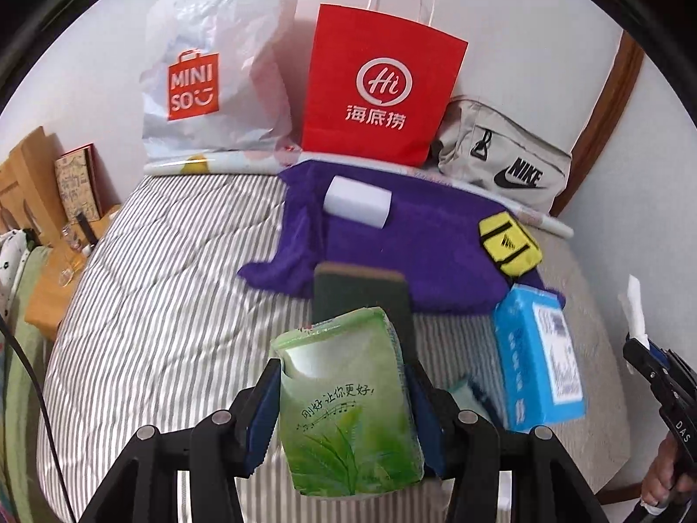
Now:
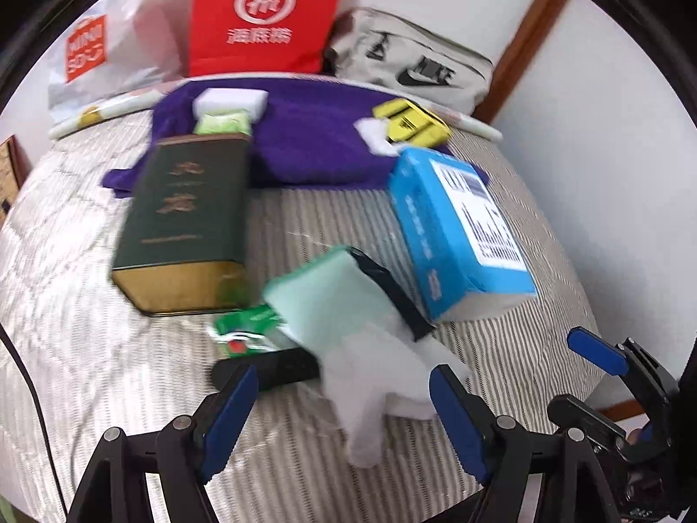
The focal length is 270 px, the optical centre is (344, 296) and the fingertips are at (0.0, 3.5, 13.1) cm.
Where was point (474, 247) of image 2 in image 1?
[553, 388]
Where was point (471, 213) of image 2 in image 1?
[555, 355]
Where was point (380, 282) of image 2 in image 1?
[486, 410]
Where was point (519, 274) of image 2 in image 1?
[577, 403]
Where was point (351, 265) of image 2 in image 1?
[470, 396]
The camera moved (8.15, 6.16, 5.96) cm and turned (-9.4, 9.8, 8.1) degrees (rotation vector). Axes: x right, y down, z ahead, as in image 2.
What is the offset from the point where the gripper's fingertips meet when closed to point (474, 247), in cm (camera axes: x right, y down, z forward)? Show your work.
In image 1: (553, 388)
Lens distortion: too large to triangulate
Estimated depth ≈ 17.3 cm
Right of the camera ≈ 9.3 cm
Down from the camera ≈ -3.5 cm
From the fingertips = (right, down, depth) - fingertips = (9.3, -3.5, 17.3) - (0.0, 3.5, 13.1) = (9.3, -7.0, 4.2) cm
Between the fingers? no
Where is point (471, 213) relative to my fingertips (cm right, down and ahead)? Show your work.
In image 1: (555, 355)
Lens distortion: too large to triangulate
Estimated depth ≈ 19.2 cm
Right of the camera ≈ 10.3 cm
Down from the camera ≈ -6.7 cm
From the fingertips = (right, down, depth) - fingertips = (10.3, -6.7, 19.2) - (0.0, 3.5, 13.1) = (10.3, -10.2, 6.1) cm
Between the fingers? no
